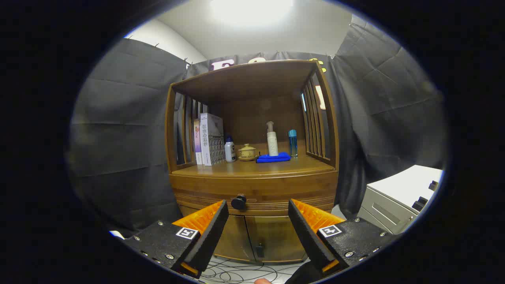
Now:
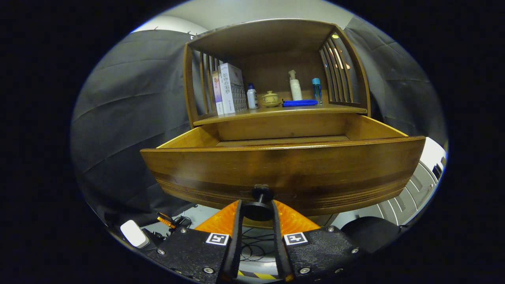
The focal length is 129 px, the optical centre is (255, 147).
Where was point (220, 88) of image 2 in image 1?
[200, 138]
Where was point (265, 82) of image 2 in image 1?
[244, 131]
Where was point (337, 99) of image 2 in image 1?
[312, 150]
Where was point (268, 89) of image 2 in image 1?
[245, 141]
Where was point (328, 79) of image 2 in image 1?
[306, 127]
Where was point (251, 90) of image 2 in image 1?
[229, 143]
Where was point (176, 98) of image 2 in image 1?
[163, 134]
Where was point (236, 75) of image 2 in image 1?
[216, 126]
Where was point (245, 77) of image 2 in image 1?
[226, 125]
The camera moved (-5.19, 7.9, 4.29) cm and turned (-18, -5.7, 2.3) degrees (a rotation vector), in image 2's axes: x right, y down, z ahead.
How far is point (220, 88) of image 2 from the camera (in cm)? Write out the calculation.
In image 1: (200, 138)
Lens distortion: too large to triangulate
Estimated depth ≈ 47.4 cm
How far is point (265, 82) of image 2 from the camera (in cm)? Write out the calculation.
In image 1: (244, 131)
Lens distortion: too large to triangulate
Estimated depth ≈ 58.6 cm
